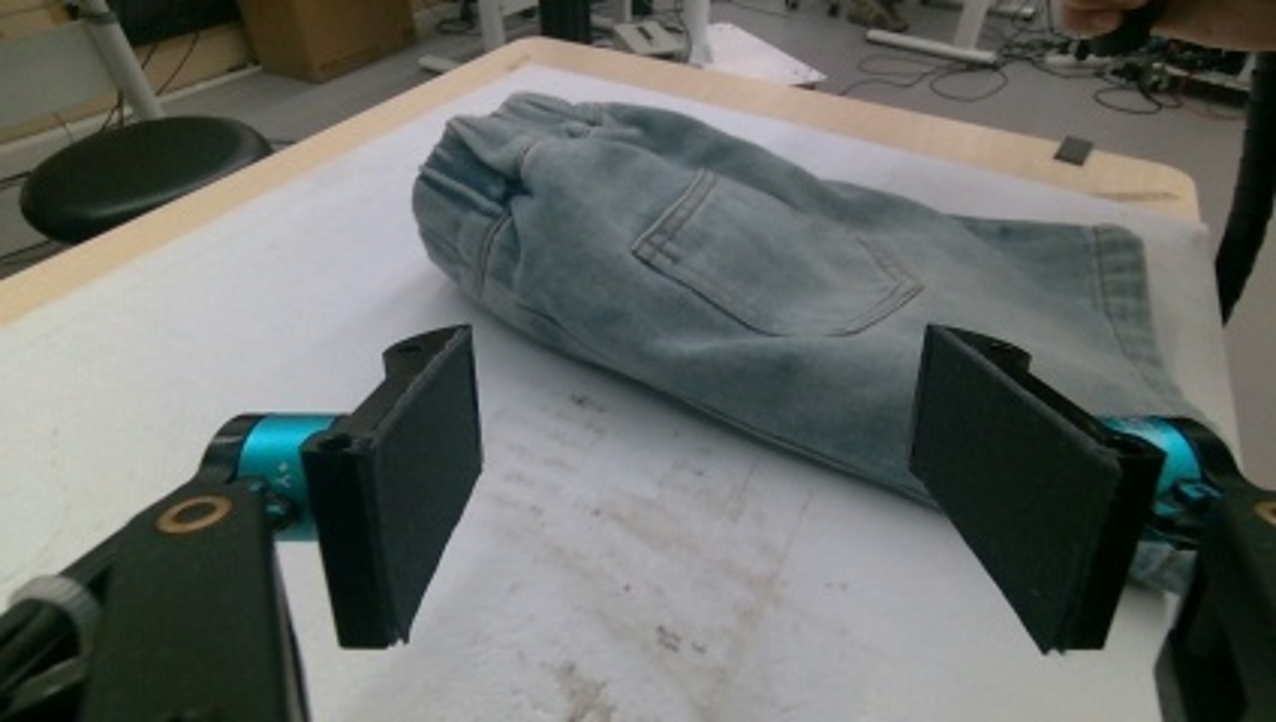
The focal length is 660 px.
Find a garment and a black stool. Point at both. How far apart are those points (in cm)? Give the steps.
Garment: at (747, 281), depth: about 26.3 cm
Black stool: at (130, 169), depth: about 90.1 cm
Offset across the image: about 78.6 cm
Depth offset = 90.1 - 26.3 = 63.8 cm
Distance = sqrt(offset across the image^2 + depth offset^2) = sqrt(78.6^2 + 63.8^2) = 101.2 cm
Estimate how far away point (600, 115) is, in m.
0.32
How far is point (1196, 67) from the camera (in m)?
2.24
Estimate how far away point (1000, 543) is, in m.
0.09
